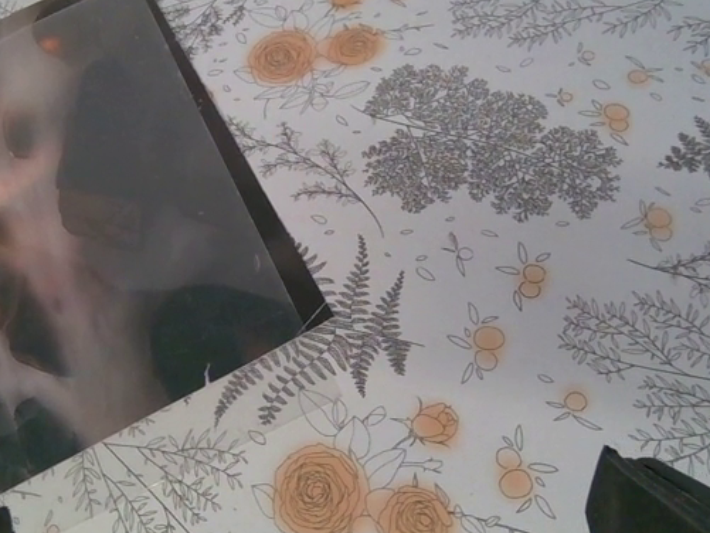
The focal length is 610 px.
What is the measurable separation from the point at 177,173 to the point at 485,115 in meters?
0.16

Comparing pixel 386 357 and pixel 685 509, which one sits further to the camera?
pixel 386 357

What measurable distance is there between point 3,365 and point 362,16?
0.27 meters

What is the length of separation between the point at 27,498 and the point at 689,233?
320mm

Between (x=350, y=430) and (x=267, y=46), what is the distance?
0.23 meters

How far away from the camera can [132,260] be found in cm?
30.4

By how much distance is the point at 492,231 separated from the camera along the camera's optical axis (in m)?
0.29

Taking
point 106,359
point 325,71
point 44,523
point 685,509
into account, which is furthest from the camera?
point 325,71

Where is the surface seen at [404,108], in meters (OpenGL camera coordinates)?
(0.025, 0.082, -0.328)

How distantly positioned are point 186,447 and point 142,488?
2.6 centimetres

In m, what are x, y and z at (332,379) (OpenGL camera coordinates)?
(-0.011, -0.050, -0.270)

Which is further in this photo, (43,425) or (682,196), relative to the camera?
(682,196)

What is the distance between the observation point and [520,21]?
34.5cm

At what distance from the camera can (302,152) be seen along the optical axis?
322mm

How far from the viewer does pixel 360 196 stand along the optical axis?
308 mm

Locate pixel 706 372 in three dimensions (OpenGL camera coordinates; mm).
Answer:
(141, -43, -260)

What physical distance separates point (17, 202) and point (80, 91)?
0.257 ft

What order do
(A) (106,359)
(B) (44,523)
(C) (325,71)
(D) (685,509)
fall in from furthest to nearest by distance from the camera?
(C) (325,71) → (A) (106,359) → (B) (44,523) → (D) (685,509)

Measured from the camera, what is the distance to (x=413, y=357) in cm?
27.2

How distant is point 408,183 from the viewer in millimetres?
309

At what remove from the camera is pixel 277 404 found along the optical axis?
0.27 metres

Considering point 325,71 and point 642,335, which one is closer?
point 642,335

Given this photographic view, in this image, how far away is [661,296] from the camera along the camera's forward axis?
275 millimetres
